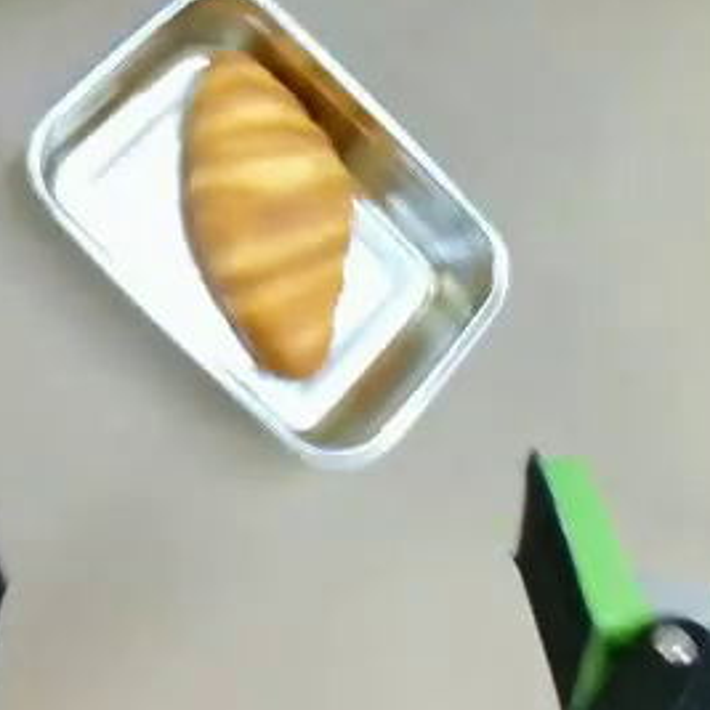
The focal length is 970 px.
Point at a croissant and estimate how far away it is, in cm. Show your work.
Position in the image: (269, 187)
Opposite edges: (268, 73), (268, 370)
Span in pixels = 370 − 73 = 297 px
True span ≈ 12.6 cm
Depth = focal length × true span ÷ span in pixels = 970 × 12.6 ÷ 297 = 41.2 cm
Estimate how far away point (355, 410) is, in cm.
41.7
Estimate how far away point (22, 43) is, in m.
0.421
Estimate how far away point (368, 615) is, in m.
0.411
